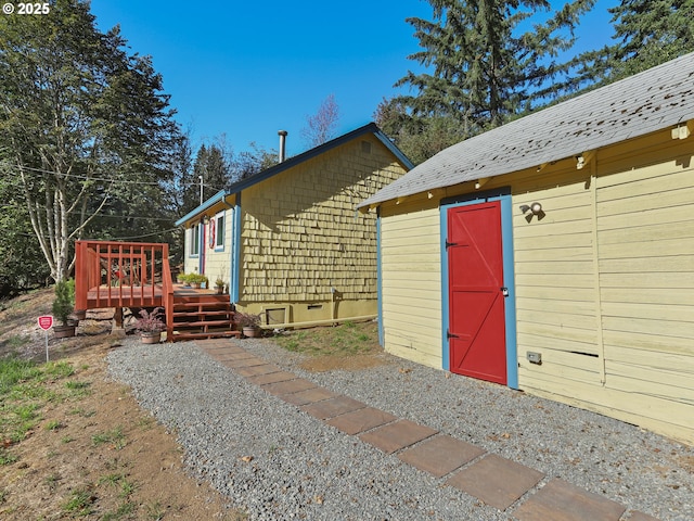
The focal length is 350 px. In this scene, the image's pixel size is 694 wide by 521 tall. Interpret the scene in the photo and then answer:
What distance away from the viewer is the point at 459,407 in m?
3.80

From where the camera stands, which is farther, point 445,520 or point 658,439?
point 658,439

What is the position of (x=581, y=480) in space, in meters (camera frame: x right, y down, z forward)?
(1.66, 1.56, 2.45)

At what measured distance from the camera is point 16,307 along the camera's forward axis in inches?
576

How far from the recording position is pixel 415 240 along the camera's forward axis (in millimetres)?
5871

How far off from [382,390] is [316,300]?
192 inches

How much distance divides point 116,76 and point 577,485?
21949 millimetres

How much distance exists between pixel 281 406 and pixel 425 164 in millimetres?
5740

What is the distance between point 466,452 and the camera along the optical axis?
9.26ft

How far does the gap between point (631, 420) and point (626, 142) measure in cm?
275

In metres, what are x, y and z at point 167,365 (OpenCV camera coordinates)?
(-2.67, 1.56, 5.14)

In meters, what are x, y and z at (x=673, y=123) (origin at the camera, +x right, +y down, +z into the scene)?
(2.84, -1.19, 3.01)

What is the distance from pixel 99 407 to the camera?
3699mm

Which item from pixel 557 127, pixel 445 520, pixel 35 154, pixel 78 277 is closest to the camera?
pixel 445 520

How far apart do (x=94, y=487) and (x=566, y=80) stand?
2271 cm

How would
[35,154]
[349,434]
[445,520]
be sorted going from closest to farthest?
[445,520] < [349,434] < [35,154]

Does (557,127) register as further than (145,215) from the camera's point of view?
No

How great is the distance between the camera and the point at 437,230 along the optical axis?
215 inches

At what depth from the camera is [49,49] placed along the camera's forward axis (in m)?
14.9

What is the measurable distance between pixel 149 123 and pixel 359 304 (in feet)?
56.1

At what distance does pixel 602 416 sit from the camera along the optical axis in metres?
3.58

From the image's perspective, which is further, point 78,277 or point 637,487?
point 78,277

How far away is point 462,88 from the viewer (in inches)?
709
